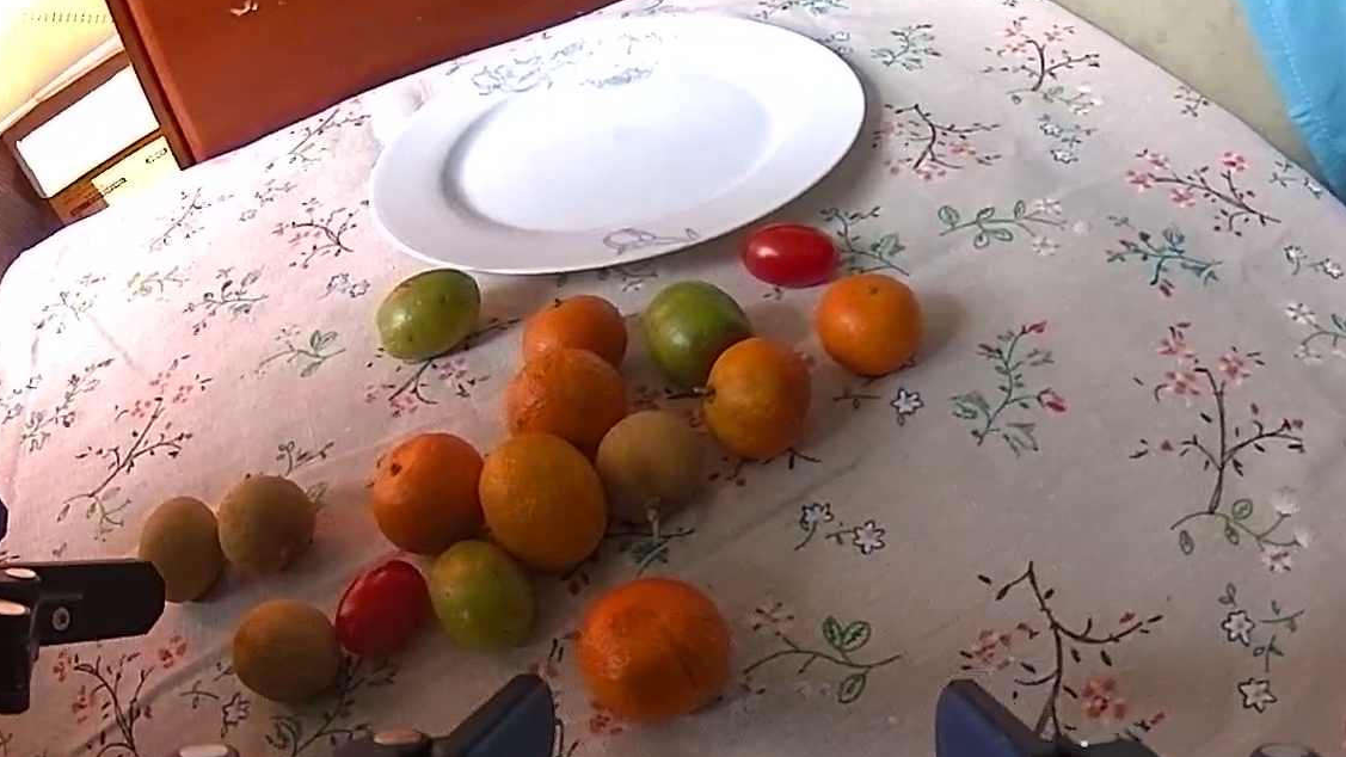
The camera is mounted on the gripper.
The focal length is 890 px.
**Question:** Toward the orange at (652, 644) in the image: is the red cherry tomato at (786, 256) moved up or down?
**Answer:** Down.

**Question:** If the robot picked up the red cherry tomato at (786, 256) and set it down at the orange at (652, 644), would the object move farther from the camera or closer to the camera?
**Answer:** Closer.

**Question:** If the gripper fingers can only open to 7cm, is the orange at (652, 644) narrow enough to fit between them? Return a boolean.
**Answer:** True

